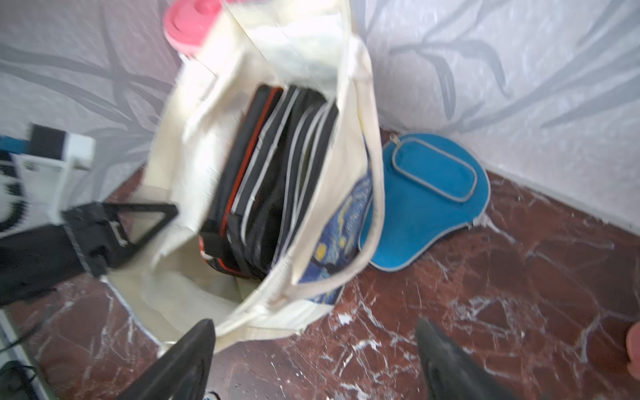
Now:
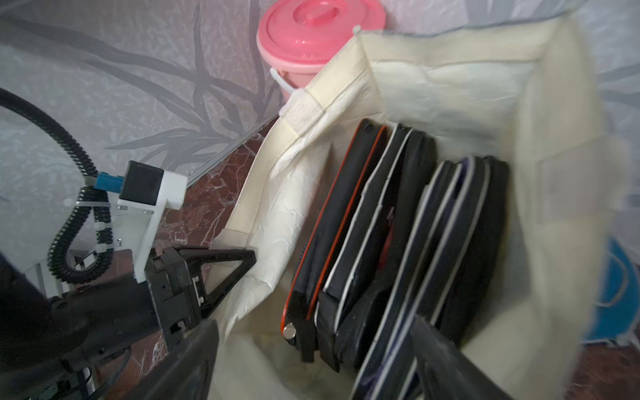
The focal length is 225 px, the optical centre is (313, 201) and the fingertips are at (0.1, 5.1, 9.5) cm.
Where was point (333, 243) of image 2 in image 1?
[237, 176]
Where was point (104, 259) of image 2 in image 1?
[18, 211]
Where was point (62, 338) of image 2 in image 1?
out of view
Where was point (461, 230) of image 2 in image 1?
[324, 141]
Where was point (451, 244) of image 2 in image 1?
[319, 153]
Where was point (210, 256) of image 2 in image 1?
[128, 206]
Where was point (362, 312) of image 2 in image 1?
[261, 219]
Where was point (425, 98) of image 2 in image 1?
[293, 54]
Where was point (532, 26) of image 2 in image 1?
out of view
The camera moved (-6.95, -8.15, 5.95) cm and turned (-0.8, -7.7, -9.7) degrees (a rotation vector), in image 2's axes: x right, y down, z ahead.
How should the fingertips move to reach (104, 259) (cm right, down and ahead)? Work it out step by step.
Same point in image 1: (18, 211)
Lens distortion: small
Without the rotation = (18, 211) rotated by (0.8, 7.7, 9.7) degrees = (90, 166)
Parallax in y = 166 − 259 = -93 px
Pixels from centre = 166 − 201 = -35 px
Depth = (focal length × move down − pixels from centre × move ahead) ÷ parallax = (225 × (-8.15) − (-35) × 5.95) ÷ (-93) = (-1833.75 − (-208.25)) ÷ (-93) = -1625.5 ÷ (-93) = 17.5 cm
Right of the camera ≈ -16.3 cm
Down from the camera ≈ 4.2 cm
Offset = (right, down, depth) − fingertips = (-16.3, 4.2, 17.5) − (0.1, 5.1, 9.5) = (-16.4, -0.9, 8.0) cm
Would closing now pinch that exact spot? no
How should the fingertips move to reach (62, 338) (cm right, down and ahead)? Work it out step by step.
Same point in image 1: out of view, so can't triangulate
Depth ≈ 15.1 cm
Right of the camera ≈ -16.9 cm
Down from the camera ≈ 8.7 cm
Offset = (right, down, depth) − fingertips = (-16.9, 8.7, 15.1) − (0.1, 5.1, 9.5) = (-17.0, 3.6, 5.6) cm
Would closing now pinch that exact spot? no
